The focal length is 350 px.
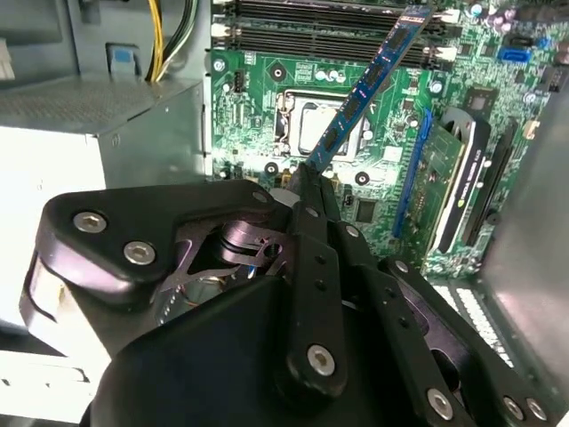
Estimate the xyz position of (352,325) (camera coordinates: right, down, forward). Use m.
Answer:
(0.017, 0.028, 0.088)

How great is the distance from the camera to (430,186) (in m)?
0.237

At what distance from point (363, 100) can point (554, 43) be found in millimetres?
168

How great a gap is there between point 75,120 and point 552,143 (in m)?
0.295

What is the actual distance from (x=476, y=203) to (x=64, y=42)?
0.337 metres

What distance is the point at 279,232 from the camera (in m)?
0.117

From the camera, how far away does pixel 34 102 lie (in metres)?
0.179

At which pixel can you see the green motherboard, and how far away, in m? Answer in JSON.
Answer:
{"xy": [253, 116], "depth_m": 0.272}

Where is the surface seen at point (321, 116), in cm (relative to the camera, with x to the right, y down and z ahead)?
(2.8, -7.1, 26.2)

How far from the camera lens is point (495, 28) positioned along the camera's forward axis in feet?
0.750

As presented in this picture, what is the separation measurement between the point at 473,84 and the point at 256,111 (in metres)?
0.158

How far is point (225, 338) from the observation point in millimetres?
67

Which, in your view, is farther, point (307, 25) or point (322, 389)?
point (307, 25)

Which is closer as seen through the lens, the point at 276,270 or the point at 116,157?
the point at 276,270

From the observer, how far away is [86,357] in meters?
0.069

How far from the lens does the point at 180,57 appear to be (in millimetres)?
264

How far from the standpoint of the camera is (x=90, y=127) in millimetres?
146

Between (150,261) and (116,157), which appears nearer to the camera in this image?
(150,261)
